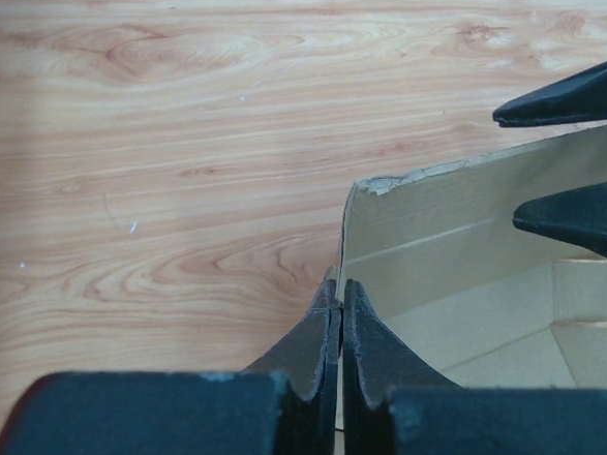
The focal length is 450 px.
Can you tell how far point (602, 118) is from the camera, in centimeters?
~12 centimeters.
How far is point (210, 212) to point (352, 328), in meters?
~0.22 meters.
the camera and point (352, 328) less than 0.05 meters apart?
No.
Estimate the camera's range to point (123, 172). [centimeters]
~31 centimeters.
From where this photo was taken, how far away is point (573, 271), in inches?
~10 inches.
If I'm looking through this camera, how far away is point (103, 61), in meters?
~0.34 meters.
